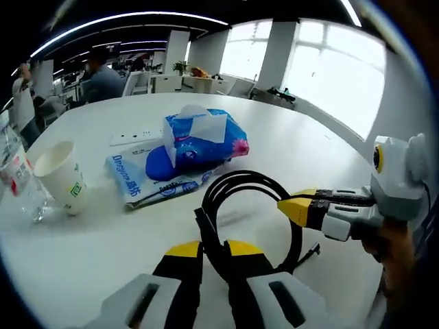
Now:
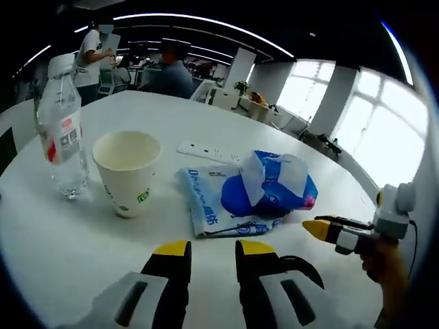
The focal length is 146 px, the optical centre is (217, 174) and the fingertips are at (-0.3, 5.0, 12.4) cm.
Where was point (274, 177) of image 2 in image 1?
[185, 133]
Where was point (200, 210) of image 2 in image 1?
[123, 186]
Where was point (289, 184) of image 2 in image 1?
[204, 135]
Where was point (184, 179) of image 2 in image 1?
[110, 165]
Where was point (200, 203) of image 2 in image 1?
[123, 181]
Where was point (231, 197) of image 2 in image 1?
[155, 167]
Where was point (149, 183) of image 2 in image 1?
[75, 177]
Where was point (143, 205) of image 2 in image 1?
[83, 199]
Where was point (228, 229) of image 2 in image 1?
[151, 195]
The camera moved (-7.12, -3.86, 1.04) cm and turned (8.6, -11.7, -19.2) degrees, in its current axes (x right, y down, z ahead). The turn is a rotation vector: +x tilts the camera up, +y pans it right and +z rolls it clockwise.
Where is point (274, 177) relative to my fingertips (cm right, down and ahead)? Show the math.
Match in image 1: (185, 133)
Lens distortion: too large to triangulate
Estimated depth ≈ 19.9 cm
Right of the camera ≈ 8.3 cm
Down from the camera ≈ 0.5 cm
From the fingertips = (right, down, depth) − fingertips = (8.3, 0.5, 19.9) − (-0.3, 5.0, 12.4) = (8.6, -4.5, 7.5) cm
Would the fingertips close on that exact spot? no
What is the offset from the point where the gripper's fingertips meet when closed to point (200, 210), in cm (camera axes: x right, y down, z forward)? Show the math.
Match in image 1: (123, 186)
Lens distortion: too large to triangulate
Estimated depth ≈ 17.3 cm
Right of the camera = (x − centre x) × depth ÷ focal length = (200 − 217) × 17.3 ÷ 146 = -2.0 cm
Down from the camera = (y − centre y) × depth ÷ focal length = (210 − 174) × 17.3 ÷ 146 = 4.3 cm
From the fingertips = (right, down, depth) − fingertips = (-2.0, 4.3, 17.3) − (-0.3, 5.0, 12.4) = (-1.7, -0.7, 4.9) cm
Would the fingertips close on that exact spot? no
